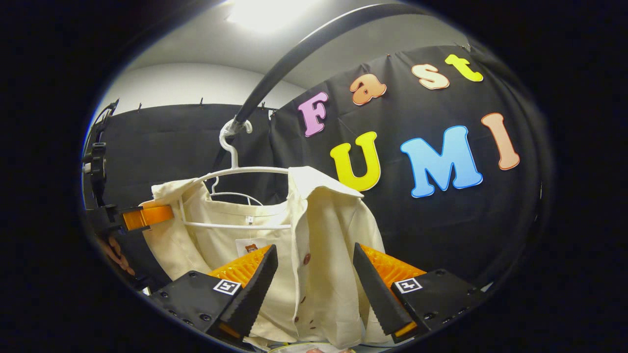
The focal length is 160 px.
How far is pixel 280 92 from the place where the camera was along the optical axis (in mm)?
2205

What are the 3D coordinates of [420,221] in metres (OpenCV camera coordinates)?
(0.462, 0.207, 0.552)

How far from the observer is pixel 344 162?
84.2 cm

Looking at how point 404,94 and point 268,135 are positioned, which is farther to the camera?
point 268,135

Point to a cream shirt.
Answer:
[319, 244]

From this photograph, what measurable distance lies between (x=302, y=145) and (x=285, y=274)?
960 mm

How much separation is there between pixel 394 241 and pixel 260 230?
2.122 ft

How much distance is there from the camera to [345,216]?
0.181 metres

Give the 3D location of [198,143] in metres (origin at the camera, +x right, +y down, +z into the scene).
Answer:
(-0.986, -0.350, 1.030)

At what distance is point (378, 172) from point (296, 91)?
2.505 metres

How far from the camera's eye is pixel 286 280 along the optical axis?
8.17 inches

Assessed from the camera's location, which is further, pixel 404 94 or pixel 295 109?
pixel 295 109

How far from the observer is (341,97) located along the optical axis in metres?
0.870

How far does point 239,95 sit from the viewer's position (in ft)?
6.137

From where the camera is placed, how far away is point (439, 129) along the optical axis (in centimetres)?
50.7

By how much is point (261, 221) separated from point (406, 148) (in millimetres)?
679

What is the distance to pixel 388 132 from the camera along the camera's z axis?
681mm

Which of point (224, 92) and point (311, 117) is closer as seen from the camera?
point (311, 117)
